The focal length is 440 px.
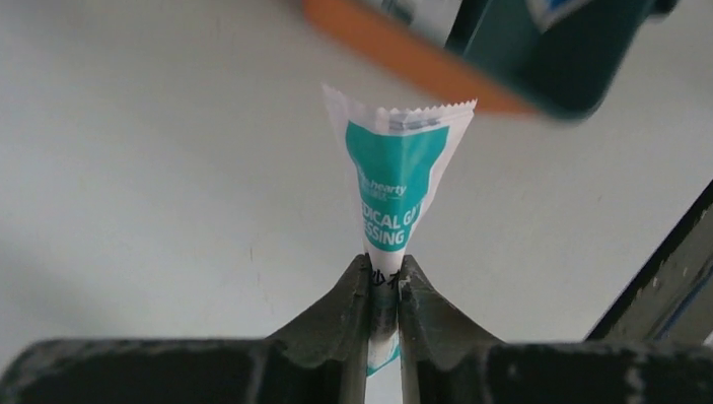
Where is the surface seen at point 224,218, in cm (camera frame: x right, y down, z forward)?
(-9.2, 1.2, 31.3)

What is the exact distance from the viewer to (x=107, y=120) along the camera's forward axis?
28.5 centimetres

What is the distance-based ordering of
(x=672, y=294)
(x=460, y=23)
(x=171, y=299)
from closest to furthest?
1. (x=460, y=23)
2. (x=171, y=299)
3. (x=672, y=294)

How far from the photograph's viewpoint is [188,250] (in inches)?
12.30

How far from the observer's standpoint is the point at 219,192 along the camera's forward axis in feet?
1.01

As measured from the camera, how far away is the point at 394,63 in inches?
10.84

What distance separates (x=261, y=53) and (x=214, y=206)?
10.9cm

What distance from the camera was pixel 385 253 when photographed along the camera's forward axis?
0.12 meters

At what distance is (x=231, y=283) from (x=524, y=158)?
25.2 cm

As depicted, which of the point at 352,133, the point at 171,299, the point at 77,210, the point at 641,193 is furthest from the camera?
the point at 641,193

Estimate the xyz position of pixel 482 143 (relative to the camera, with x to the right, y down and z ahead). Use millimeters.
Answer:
(101, -47, 345)

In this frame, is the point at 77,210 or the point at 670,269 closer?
the point at 77,210

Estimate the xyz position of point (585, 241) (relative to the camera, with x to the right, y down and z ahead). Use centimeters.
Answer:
(21.2, 3.6, 38.7)

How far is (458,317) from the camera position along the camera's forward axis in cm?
8.9

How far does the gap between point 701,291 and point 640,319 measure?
0.08m

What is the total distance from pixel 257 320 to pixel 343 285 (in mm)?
243

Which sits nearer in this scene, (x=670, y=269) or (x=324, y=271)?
(x=324, y=271)

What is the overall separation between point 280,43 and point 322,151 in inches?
3.06

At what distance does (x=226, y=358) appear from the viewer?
1.33 inches

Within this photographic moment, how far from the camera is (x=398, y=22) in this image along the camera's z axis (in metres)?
0.19

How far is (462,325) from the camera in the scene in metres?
0.08

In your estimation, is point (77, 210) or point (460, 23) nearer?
point (460, 23)

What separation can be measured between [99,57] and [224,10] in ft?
0.26
